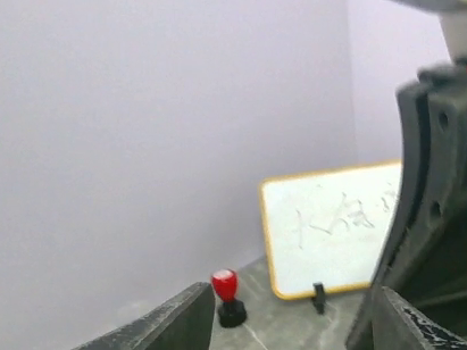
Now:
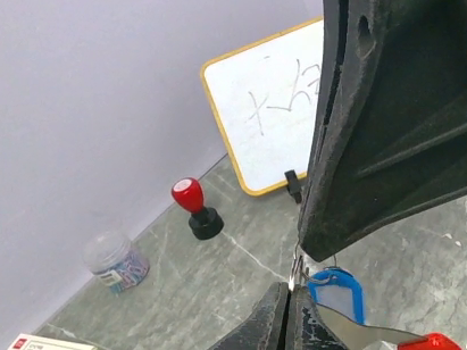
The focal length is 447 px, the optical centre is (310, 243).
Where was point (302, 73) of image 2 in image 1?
[345, 204]
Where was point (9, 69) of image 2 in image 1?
[113, 150]
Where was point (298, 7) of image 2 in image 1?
[349, 150]
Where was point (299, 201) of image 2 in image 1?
[322, 313]
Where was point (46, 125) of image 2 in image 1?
[123, 198]
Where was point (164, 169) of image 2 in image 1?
[204, 259]
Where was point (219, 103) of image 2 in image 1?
[270, 214]
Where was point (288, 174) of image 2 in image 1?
[316, 286]
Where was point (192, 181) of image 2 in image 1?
[232, 273]
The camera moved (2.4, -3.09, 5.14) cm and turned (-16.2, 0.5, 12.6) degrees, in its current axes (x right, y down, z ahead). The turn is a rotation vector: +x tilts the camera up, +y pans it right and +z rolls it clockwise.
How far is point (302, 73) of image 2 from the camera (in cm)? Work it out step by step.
In image 1: (345, 204)
Lens distortion: small
With the camera's turn undone = (345, 204) rotated by (16.2, -0.5, -12.6) degrees = (319, 64)
Shift in x = 319 - 302 = 17 px
Pixels from centre = 319 - 310 = 9 px
Depth = (focal length * move right - pixels from centre * move ahead) / shift = (447 * 2.4 - 9 * 5.14) / 17 = (1072.8 - 46.26) / 17 = 1026.54 / 17 = 60.4 cm
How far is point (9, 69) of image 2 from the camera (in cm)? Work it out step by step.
In image 1: (113, 150)
Lens distortion: small
With the camera's turn undone = (113, 150) rotated by (16.2, -0.5, -12.6) degrees = (58, 59)
Shift in x = 58 - 9 = 49 px
Pixels from centre = 58 - 310 = -252 px
Depth = (focal length * move right - pixels from centre * move ahead) / shift = (447 * 2.4 - (-252) * 5.14) / 49 = (1072.8 - (-1295.28)) / 49 = 2368.08 / 49 = 48.3 cm
